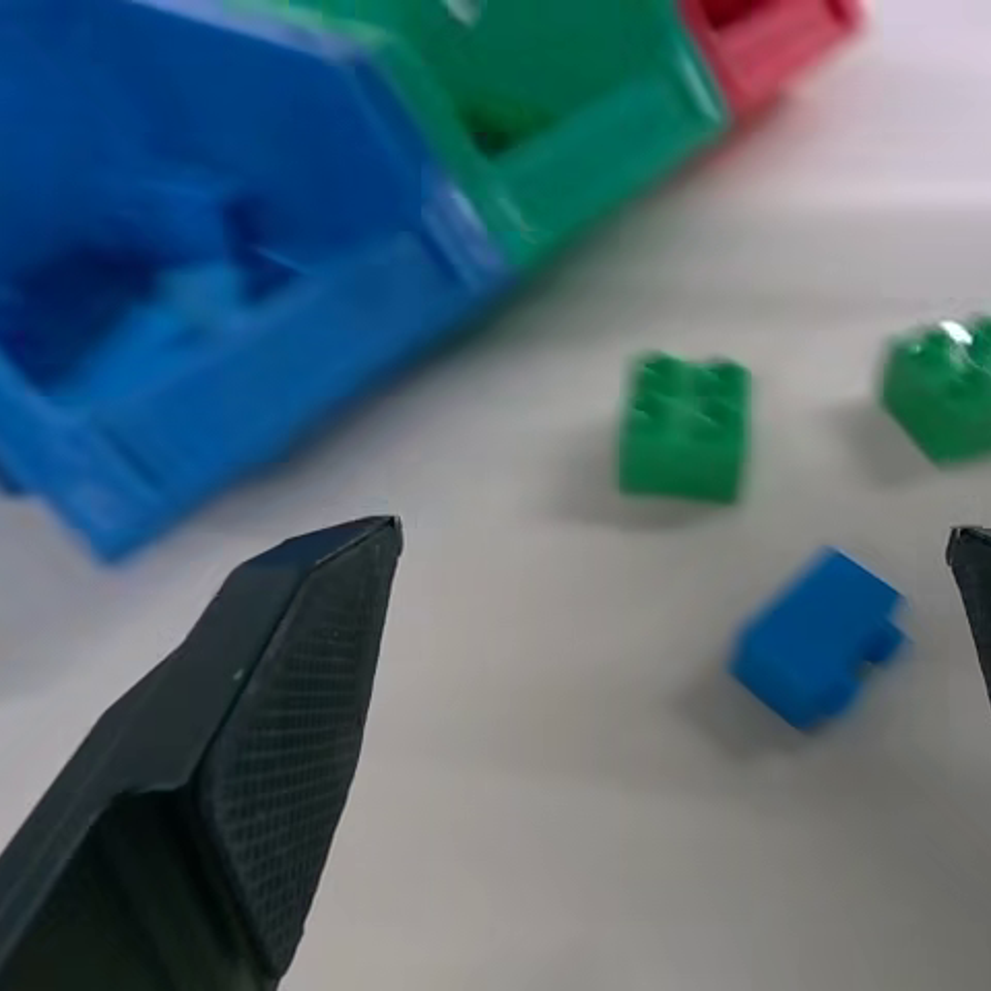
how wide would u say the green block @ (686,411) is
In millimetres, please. 31mm
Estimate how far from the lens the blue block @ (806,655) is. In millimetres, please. 161mm
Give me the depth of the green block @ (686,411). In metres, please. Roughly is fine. 0.21m
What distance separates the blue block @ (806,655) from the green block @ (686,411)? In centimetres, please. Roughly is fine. 7cm
